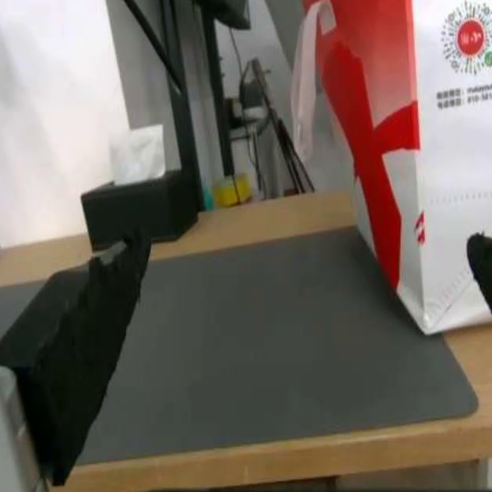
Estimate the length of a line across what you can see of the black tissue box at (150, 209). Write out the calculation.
Physical size ~ 23.0 cm
Opposite edges: (86, 222), (196, 201)
Apparent size = sqrt((196 - 86)**2 + (222 - 201)**2) = 112 px
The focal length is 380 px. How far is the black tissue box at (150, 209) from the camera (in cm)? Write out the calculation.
Depth = focal length * physical size / apparent size = 380 * 23.0 / 112 = 78.0 cm
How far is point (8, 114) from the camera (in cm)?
92.5
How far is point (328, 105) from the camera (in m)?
0.417
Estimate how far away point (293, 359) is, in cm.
37.7
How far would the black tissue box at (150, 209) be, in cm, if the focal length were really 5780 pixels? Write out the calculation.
Depth = focal length * physical size / apparent size = 5780 * 23.0 / 112 = 1187.0 cm
